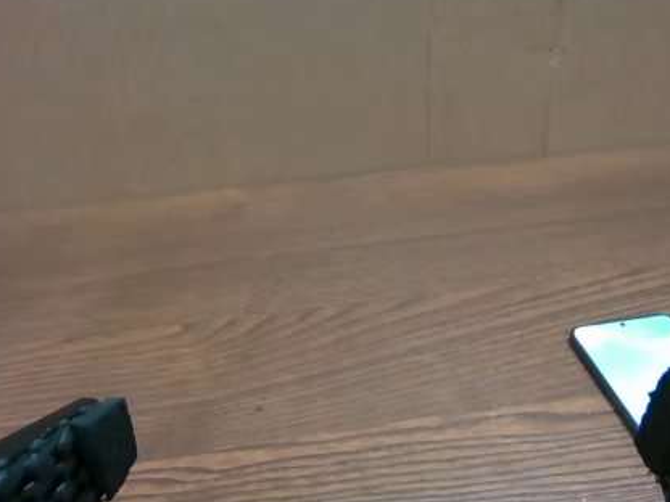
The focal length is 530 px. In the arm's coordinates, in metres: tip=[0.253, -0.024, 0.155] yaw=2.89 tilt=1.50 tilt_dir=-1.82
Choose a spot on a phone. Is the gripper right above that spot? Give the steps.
Phone: pixel (645, 361)
Where the gripper would land: below the picture
Gap right in the picture ≈ 0.167 m
Gap up in the picture ≈ 0.180 m
Picture right, in the arm's axes = (cos(yaw), sin(yaw)) = (cos(2.89), sin(2.89)) = (-0.969, 0.249)
Picture up, in the arm's axes = (-sin(yaw), cos(yaw)) = (-0.249, -0.969)
Move = gap right × picture right + gap up × picture up = 0.167 × (-0.969, 0.249) + 0.180 × (-0.249, -0.969) = (-0.207, -0.133) m
Target = tip + move = (0.253, -0.024) + (-0.207, -0.133) = (0.046, -0.157) m
Length of the move = √((-0.207)² + (-0.133)²) = 0.246 m
Lined up (within 0.02 m)? 0.246 ≥ 0.02, so no
